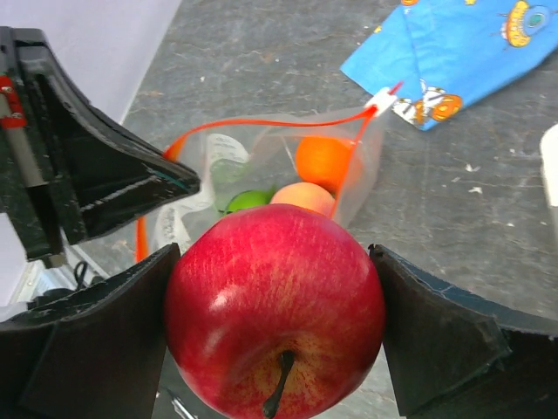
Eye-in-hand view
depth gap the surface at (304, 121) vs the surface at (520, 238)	0.14m.
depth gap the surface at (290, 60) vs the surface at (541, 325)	0.43m.
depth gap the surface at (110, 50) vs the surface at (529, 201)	0.32m.
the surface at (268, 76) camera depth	0.51m.
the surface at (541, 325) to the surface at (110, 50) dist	0.76m.
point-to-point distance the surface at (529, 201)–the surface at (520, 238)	0.04m.
